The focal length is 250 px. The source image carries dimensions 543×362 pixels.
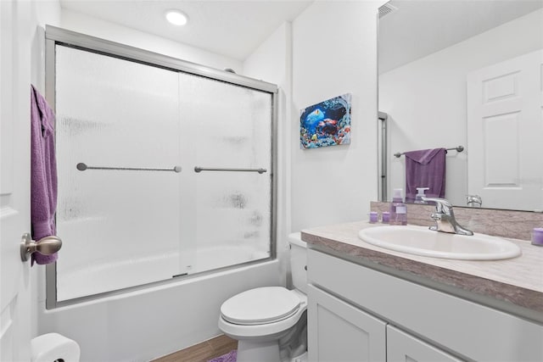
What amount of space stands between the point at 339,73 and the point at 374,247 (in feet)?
3.83

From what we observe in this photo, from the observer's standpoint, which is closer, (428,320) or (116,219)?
(428,320)

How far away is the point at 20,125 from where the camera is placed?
510 millimetres

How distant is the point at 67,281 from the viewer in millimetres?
1285

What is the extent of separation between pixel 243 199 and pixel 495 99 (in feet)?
4.96

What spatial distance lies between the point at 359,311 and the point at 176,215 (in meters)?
1.27

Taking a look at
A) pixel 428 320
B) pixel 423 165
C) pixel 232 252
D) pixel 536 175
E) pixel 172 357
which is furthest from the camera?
pixel 232 252

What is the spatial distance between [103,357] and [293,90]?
6.68 feet

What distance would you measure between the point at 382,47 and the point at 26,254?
161 cm

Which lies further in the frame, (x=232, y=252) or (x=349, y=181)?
(x=232, y=252)

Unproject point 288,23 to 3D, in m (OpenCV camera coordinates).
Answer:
(0.13, -1.23, 1.93)

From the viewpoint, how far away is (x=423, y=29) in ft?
3.89

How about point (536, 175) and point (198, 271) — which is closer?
point (536, 175)

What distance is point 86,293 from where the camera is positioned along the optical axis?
131cm

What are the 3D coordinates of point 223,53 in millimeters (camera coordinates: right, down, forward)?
(-466, -1238, 2408)

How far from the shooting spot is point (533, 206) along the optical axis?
87 cm

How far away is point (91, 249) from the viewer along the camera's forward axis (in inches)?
54.2

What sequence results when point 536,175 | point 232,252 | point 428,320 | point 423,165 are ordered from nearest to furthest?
point 428,320 < point 536,175 < point 423,165 < point 232,252

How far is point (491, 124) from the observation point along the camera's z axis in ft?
3.14

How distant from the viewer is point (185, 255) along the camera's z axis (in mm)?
1649

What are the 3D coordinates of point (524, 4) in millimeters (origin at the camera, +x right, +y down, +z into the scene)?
(919, -641, 899)

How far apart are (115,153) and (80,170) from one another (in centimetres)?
20

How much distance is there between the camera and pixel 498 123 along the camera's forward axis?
94 cm
